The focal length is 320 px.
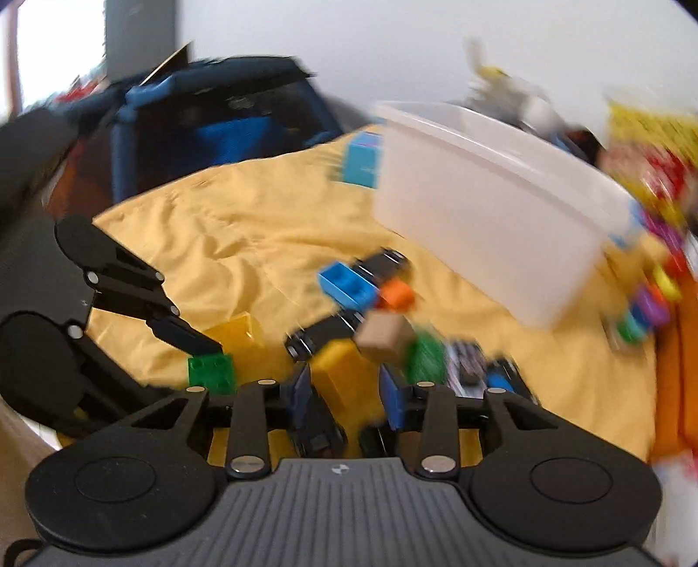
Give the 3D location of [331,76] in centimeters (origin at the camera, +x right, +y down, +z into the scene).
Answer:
(-5.5, -77.6, 97.9)

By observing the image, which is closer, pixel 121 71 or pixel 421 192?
pixel 421 192

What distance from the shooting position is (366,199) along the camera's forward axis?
0.411 meters

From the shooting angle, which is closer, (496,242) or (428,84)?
(496,242)

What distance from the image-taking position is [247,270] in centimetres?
29.1

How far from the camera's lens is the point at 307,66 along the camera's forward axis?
101.9 cm

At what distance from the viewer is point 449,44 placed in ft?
2.125

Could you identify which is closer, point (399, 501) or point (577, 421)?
point (399, 501)

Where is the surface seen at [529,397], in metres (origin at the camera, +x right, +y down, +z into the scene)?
(0.135, 0.077, 0.205)

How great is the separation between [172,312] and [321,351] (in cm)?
10.6

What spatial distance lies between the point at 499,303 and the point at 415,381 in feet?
0.472

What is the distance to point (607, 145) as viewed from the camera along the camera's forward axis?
1.478ft

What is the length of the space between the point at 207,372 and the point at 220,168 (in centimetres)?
35.5

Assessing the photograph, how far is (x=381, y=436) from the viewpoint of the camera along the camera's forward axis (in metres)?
0.186

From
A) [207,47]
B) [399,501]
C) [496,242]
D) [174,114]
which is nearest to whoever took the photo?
[399,501]

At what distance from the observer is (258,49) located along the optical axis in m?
1.139

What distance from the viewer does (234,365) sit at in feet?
0.671

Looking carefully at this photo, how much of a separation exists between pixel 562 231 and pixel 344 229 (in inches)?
8.47

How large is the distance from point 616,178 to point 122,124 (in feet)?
2.884

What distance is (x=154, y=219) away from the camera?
0.336m

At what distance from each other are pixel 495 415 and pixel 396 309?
0.203m

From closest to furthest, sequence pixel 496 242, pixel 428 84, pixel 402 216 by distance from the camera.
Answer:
pixel 496 242
pixel 402 216
pixel 428 84

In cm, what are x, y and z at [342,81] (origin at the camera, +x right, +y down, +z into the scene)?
(-1.7, -73.9, 96.3)
